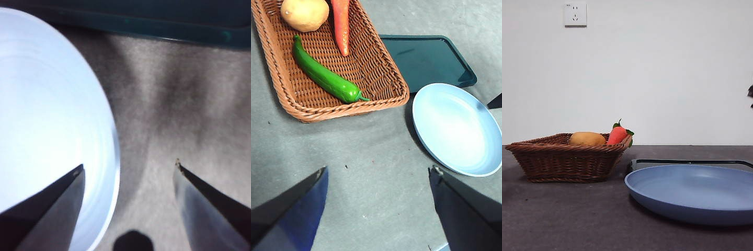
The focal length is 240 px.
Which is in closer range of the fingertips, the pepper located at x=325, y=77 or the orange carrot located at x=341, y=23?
the pepper
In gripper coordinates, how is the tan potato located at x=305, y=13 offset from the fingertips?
4.8 in left / 4.2 in up / 12.2 in forward
